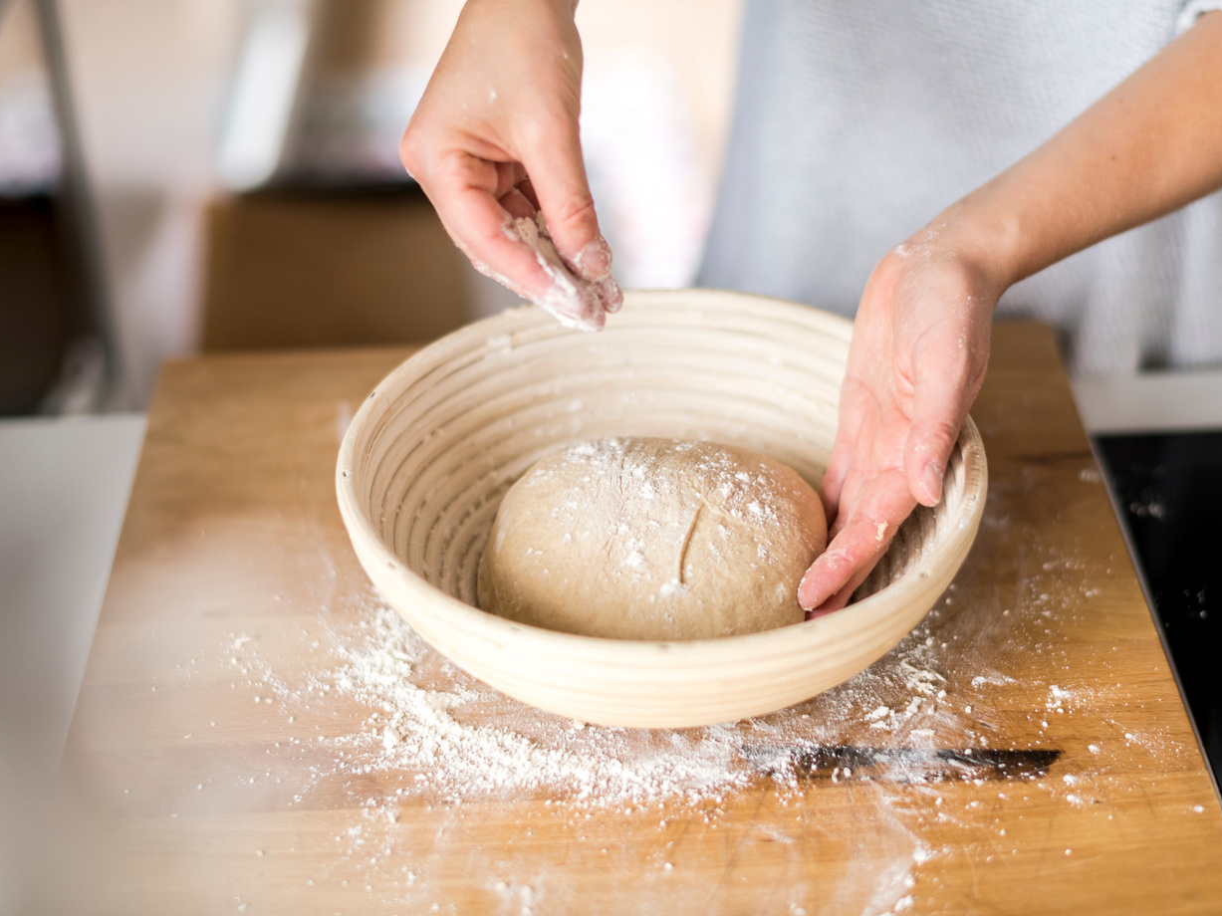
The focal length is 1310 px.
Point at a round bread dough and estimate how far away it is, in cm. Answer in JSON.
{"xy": [653, 543], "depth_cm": 48.2}
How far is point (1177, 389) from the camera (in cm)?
67.9
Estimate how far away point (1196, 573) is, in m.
0.561
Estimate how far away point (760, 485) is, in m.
0.508
